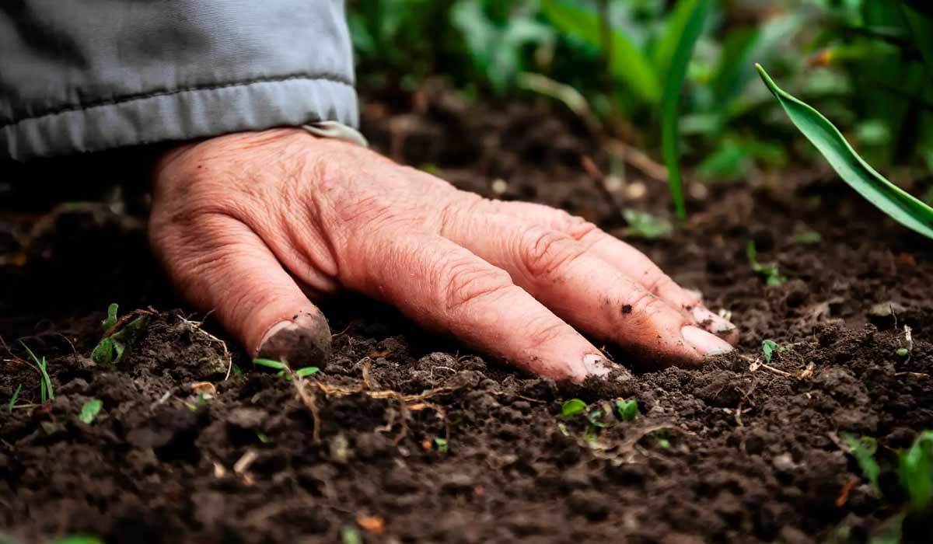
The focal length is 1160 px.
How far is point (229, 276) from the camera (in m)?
0.351
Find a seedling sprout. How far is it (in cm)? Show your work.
Position in the image: (284, 368)
Endpoints: (253, 362), (318, 371)
Size in pixels = sqrt((318 - 253)^2 + (371 - 362)^2) = 66 px
True size ≈ 1.8 cm
Depth = focal length * true size / size in pixels = 1160 * 1.8 / 66 = 31.6 cm
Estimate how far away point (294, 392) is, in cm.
30.9
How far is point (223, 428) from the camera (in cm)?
29.8
